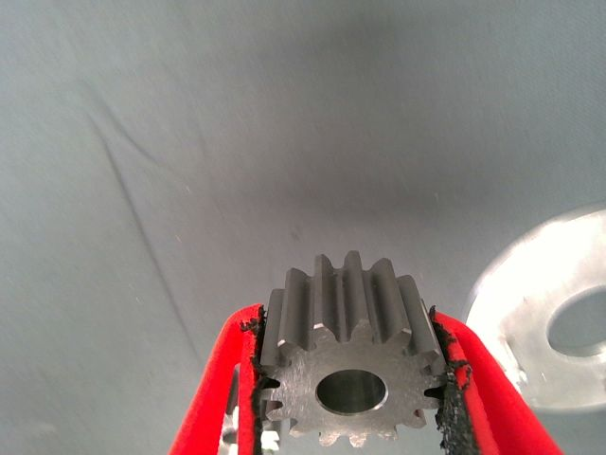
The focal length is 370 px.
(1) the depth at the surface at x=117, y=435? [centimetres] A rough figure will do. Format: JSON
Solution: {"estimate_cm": 26}
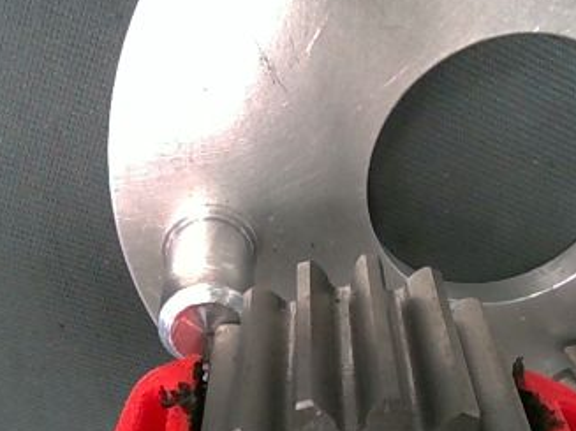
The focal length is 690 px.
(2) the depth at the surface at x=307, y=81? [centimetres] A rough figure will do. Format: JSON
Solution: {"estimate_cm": 11}
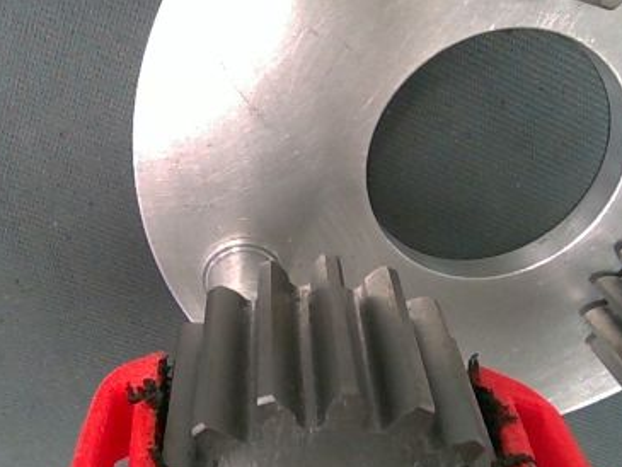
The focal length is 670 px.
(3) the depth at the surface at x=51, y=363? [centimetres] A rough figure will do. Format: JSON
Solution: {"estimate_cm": 15}
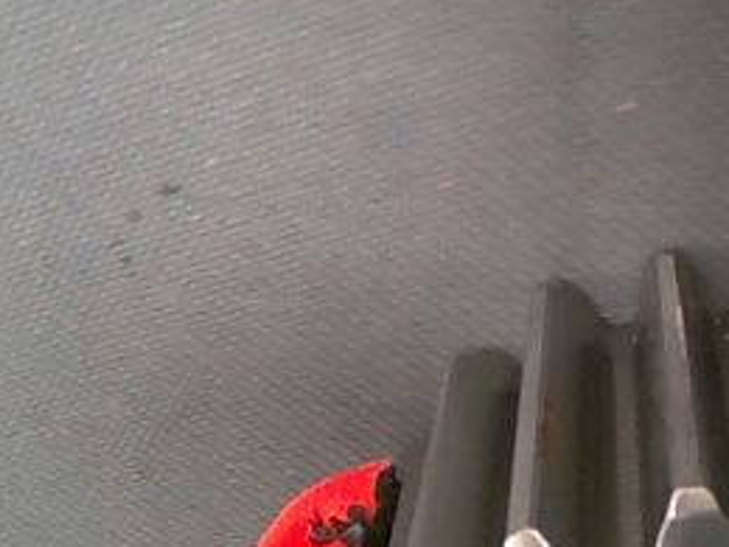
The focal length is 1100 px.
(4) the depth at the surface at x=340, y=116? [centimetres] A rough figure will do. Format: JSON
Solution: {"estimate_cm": 9}
